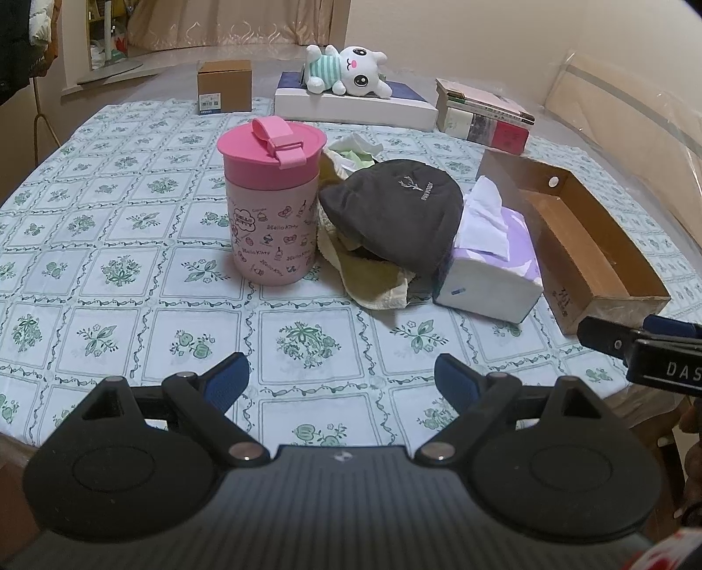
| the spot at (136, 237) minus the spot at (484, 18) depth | -0.791 metres |
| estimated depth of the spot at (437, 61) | 1.302 metres |
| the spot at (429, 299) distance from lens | 0.321 metres |
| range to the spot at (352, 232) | 0.271 metres |
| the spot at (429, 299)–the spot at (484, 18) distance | 1.648 metres |
